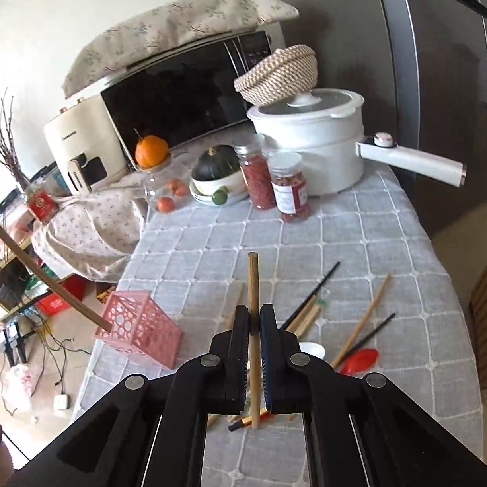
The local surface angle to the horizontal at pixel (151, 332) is 89 degrees.
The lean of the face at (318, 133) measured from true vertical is 2 degrees.
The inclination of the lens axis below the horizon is 42 degrees.
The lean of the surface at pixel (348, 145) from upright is 1 degree.
